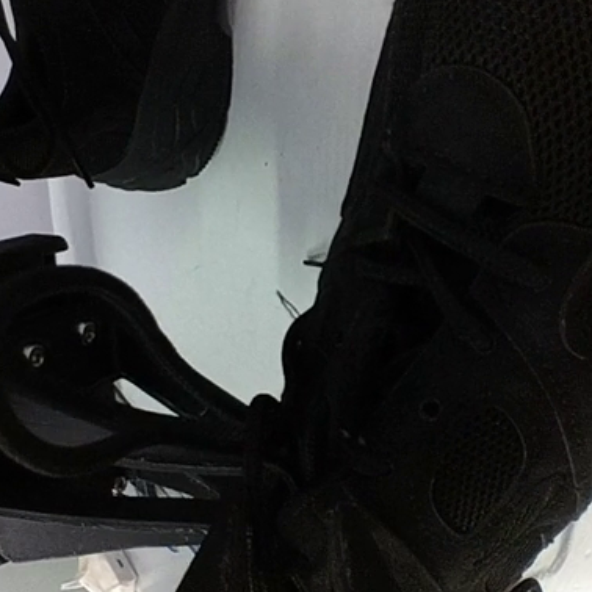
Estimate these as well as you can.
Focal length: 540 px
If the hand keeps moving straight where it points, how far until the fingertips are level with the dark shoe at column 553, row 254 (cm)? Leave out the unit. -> 1.1
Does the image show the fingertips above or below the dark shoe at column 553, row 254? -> below
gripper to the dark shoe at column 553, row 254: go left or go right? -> right
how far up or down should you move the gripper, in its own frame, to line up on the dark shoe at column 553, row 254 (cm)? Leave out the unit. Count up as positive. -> 5.1
